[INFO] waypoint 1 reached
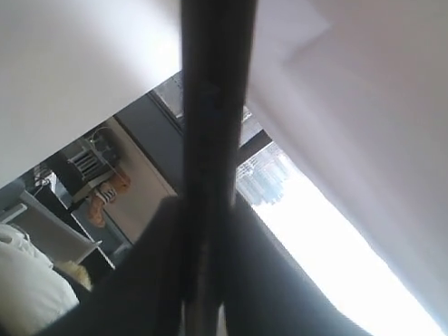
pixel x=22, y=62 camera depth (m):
0.21
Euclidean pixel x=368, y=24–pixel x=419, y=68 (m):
0.06
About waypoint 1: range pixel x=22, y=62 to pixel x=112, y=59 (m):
0.08
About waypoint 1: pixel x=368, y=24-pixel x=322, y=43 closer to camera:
pixel x=368, y=24
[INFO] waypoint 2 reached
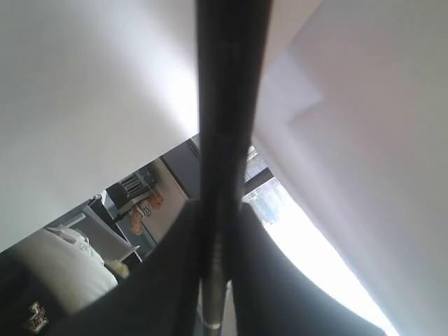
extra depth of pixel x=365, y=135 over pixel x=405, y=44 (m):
0.11
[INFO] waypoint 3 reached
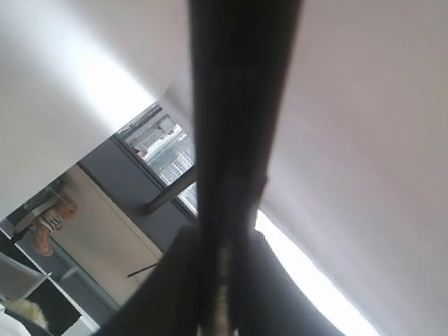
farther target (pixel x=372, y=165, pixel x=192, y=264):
pixel x=372, y=165
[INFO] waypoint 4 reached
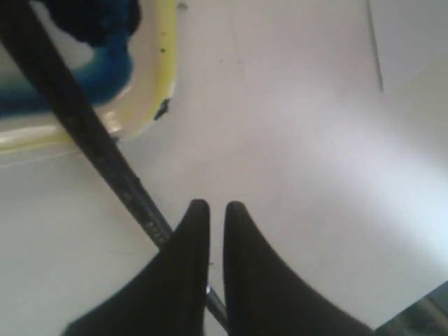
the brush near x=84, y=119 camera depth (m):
0.14
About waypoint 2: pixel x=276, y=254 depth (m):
0.09
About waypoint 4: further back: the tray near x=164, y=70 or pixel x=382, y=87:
pixel x=382, y=87
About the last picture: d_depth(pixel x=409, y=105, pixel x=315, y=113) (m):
0.03
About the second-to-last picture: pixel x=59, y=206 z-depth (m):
2.58
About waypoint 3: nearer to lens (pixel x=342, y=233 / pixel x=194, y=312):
pixel x=194, y=312
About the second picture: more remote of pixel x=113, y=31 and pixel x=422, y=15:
pixel x=422, y=15
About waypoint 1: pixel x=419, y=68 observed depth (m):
0.40
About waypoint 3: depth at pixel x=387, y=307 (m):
0.69
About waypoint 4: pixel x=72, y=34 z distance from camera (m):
0.13
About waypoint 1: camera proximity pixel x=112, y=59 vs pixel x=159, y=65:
pixel x=112, y=59
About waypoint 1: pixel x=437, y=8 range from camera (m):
0.34
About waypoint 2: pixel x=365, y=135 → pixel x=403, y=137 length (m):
0.05
